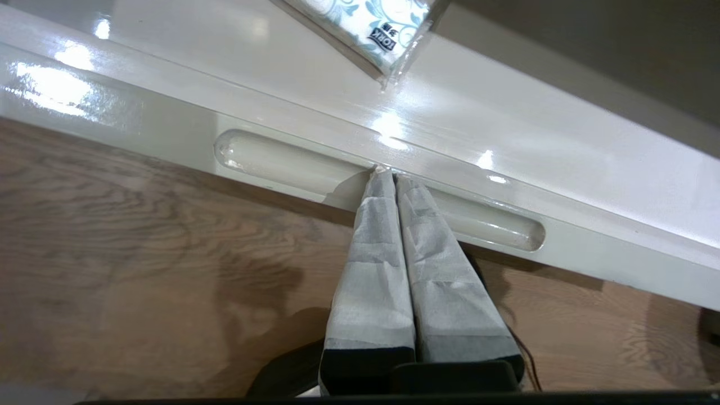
how far between the spot at [7, 219] and the spot at [679, 333]
[cm] Round it. Answer: 150 cm
how far between the spot at [57, 259] and the spot at [668, 319]
[cm] Round it. Answer: 138 cm
how far between the spot at [12, 347] and the spot at [687, 325]
[cm] Round it. Answer: 151 cm
depth check: the spot at [7, 219] beyond the spot at [668, 319]? Answer: no
